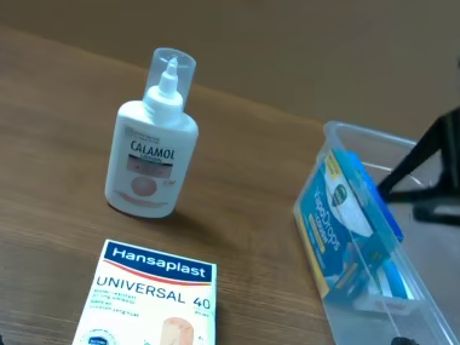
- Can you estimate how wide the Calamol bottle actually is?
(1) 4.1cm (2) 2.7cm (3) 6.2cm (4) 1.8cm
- (3) 6.2cm
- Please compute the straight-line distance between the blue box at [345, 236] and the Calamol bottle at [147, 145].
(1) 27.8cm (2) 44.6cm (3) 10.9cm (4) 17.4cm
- (4) 17.4cm
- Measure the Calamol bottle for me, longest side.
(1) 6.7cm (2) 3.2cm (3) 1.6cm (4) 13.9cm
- (4) 13.9cm
